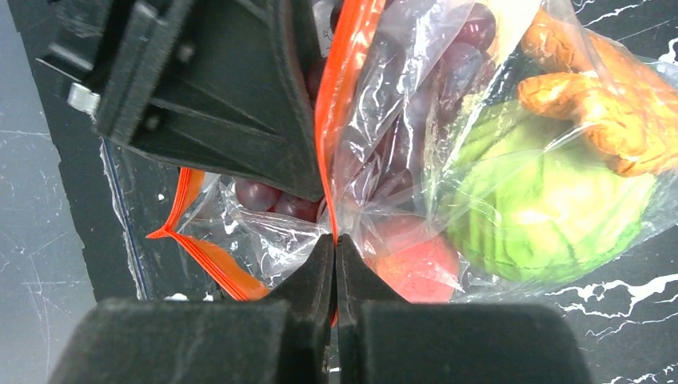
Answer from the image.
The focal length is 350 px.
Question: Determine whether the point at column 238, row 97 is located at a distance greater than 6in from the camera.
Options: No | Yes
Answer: No

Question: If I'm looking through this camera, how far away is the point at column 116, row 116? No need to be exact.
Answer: 4in.

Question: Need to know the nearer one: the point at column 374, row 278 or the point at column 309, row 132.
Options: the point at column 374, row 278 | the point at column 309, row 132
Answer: the point at column 374, row 278

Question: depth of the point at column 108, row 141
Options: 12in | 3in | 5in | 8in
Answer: 12in

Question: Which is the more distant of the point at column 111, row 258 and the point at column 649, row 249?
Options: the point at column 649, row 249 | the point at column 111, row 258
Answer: the point at column 111, row 258

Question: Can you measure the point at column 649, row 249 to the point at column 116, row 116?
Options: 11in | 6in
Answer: 11in

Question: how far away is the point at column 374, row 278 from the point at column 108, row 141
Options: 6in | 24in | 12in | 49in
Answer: 12in

